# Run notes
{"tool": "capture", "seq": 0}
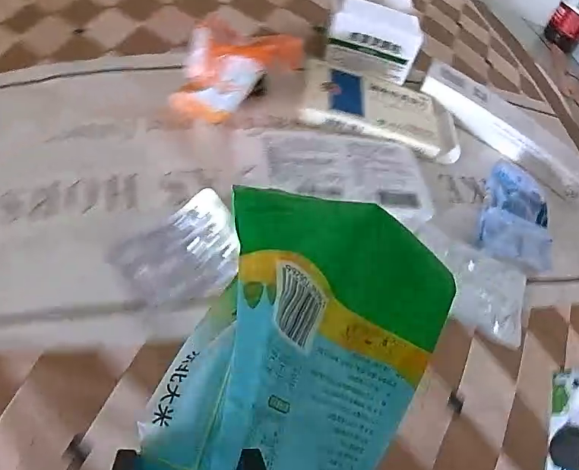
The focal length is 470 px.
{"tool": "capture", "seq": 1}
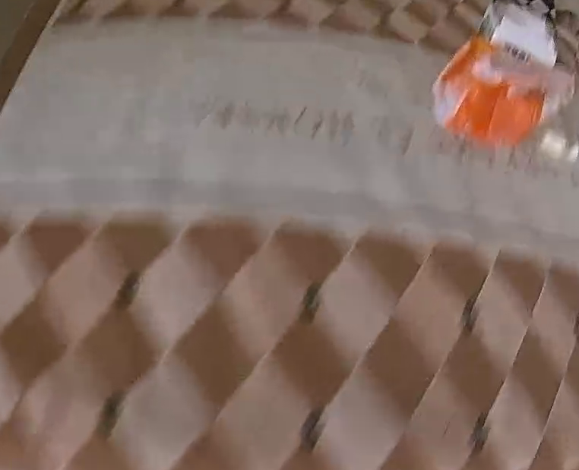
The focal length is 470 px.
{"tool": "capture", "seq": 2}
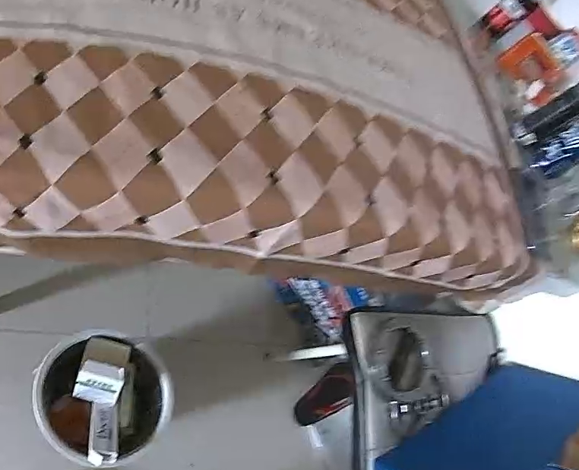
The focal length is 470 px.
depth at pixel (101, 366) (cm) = 70.8
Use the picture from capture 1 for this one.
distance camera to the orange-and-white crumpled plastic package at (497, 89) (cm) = 39.0
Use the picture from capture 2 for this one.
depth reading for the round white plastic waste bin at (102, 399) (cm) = 72.4
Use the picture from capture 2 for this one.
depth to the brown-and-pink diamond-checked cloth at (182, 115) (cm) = 45.1
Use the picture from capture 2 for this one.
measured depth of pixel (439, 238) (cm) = 57.3
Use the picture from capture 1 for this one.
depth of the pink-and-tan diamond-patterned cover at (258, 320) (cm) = 28.4
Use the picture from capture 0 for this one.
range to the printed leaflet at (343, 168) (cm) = 35.5
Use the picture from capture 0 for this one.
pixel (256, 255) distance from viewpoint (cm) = 13.5
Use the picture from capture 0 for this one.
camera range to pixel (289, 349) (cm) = 12.7
